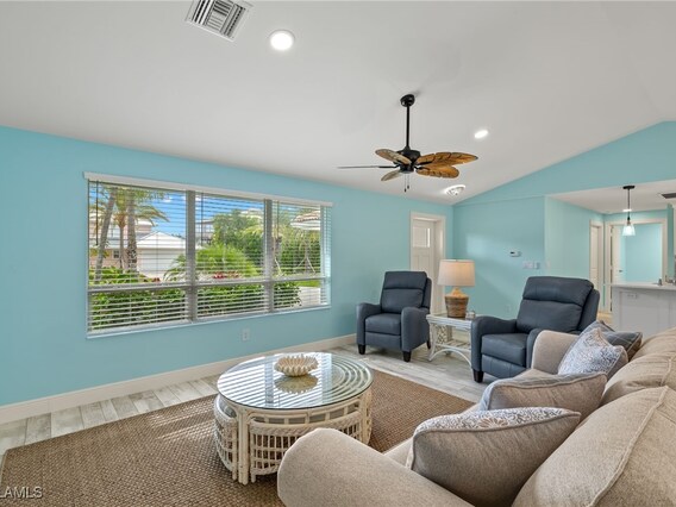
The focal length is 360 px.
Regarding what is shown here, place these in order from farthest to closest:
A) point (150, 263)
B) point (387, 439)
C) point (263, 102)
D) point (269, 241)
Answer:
point (269, 241), point (150, 263), point (263, 102), point (387, 439)

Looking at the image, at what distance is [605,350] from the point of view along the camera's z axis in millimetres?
1620

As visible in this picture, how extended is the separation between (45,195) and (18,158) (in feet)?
1.04

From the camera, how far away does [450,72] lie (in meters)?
2.80

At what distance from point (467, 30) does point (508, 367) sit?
270 cm

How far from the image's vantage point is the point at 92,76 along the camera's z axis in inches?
94.3

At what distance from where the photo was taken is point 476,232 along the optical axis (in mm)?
6279

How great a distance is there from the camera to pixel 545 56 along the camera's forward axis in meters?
2.78

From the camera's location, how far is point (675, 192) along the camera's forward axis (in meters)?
5.03

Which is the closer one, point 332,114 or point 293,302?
point 332,114

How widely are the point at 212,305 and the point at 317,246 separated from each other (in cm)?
156

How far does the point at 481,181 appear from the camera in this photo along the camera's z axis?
550 cm

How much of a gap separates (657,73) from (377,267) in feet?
12.0

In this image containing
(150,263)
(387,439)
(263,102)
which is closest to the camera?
(387,439)

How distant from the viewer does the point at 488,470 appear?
88cm

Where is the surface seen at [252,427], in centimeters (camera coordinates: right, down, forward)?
(-47, 96, 197)

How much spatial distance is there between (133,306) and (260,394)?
1.96 metres

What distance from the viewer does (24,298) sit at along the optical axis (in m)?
2.82

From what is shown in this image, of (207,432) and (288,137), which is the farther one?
(288,137)

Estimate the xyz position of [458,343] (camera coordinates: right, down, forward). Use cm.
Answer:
(157, 116, 459)

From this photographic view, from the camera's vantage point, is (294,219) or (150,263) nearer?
(150,263)

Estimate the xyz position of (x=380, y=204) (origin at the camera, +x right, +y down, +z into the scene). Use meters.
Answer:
(0.65, -0.76, 5.47)

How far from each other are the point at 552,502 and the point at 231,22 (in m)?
2.55
